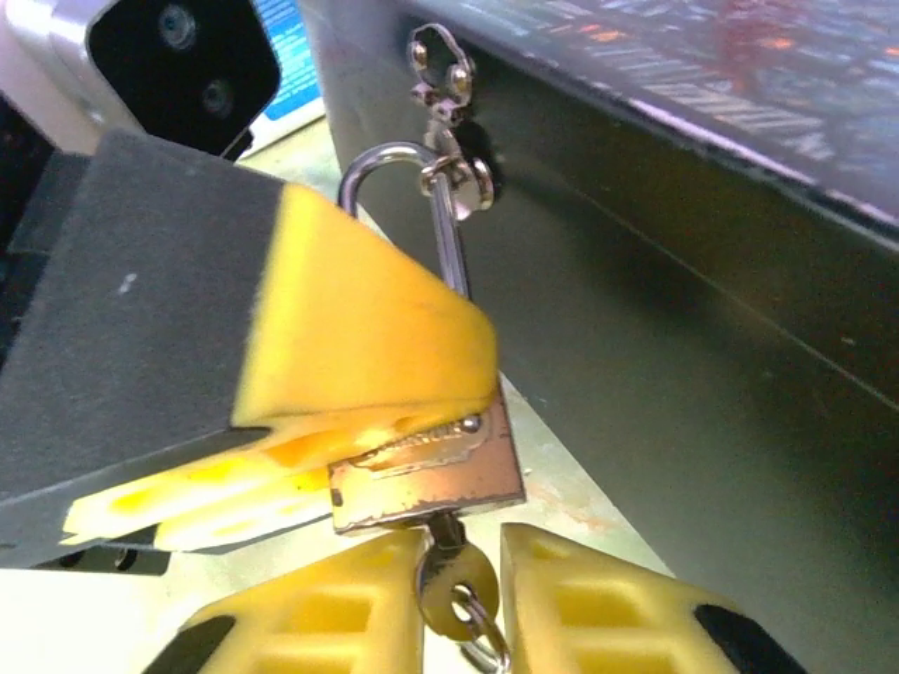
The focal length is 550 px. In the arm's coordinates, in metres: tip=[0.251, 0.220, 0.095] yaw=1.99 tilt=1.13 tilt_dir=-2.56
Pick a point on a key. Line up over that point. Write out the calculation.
Key: pixel (453, 583)
Going straight down, the gripper lands at: (463, 552)
Error right in the picture ≈ 0.001 m
Error up in the picture ≈ -0.007 m
Picture right, in the arm's axes = (cos(yaw), sin(yaw)) = (cos(1.99), sin(1.99)) = (-0.407, 0.913)
Picture up, in the arm's axes = (-sin(yaw), cos(yaw)) = (-0.913, -0.407)
Move = error right · picture right + error up · picture up = 0.001 · (-0.407, 0.913) + (-0.007) · (-0.913, -0.407) = (0.006, 0.004) m
New position = tip + move = (0.251, 0.220) + (0.006, 0.004) = (0.257, 0.224) m
Length of the move = √(0.006² + 0.004²) = 0.007 m
Lined up before moving (within 0.02 m)? 0.007 < 0.02, so yes
